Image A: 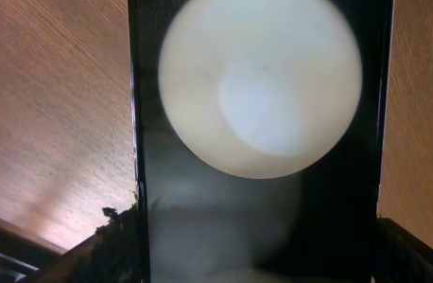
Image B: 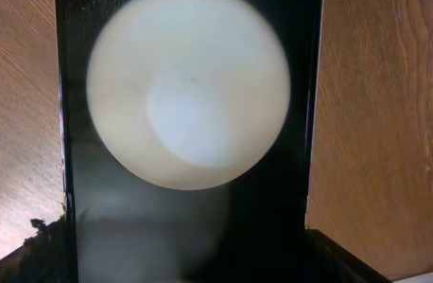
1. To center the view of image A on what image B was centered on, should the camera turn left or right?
right
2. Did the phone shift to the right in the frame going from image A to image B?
no
